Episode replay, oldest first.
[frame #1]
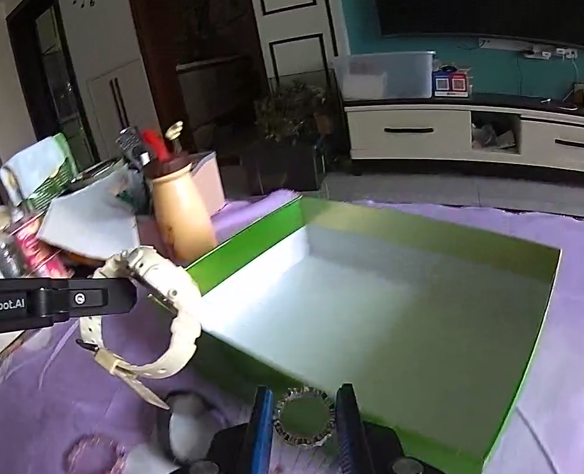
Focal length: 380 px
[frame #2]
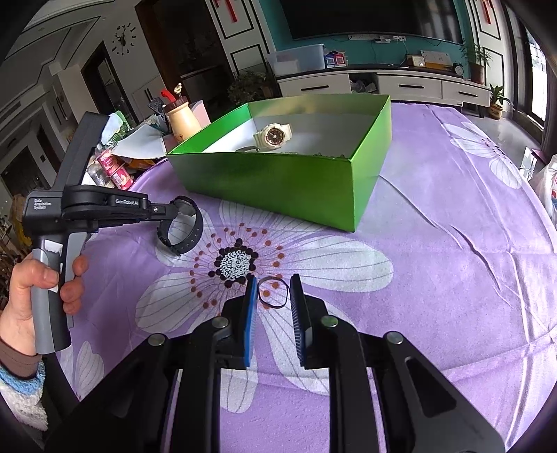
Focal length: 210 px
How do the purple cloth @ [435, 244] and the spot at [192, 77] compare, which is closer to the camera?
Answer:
That would be the purple cloth @ [435, 244].
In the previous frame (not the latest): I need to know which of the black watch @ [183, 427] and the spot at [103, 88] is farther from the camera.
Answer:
My answer is the spot at [103, 88].
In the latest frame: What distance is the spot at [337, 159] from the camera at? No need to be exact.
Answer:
The spot at [337, 159] sits about 14 cm away.
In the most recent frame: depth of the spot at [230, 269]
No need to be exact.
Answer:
About 20 cm from the camera.
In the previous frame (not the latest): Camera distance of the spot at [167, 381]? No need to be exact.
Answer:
Approximately 30 cm.
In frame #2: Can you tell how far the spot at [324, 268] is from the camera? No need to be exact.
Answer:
Estimated at 17 cm.
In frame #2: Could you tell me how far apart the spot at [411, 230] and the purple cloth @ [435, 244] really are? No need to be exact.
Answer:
Close to 3 cm.
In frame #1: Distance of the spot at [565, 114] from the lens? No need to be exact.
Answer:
The camera is 137 cm from the spot at [565, 114].
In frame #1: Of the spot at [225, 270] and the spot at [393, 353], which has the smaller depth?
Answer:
The spot at [393, 353] is the nearer one.
